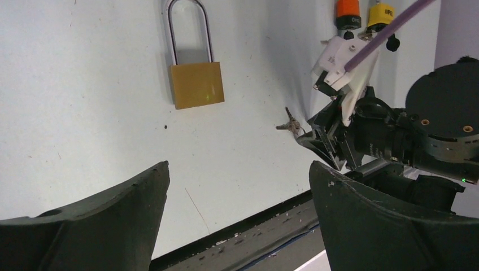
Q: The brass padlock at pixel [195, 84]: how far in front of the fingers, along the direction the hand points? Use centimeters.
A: 12.5 cm.
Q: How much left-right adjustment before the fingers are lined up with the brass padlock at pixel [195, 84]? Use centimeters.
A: 4.6 cm left.
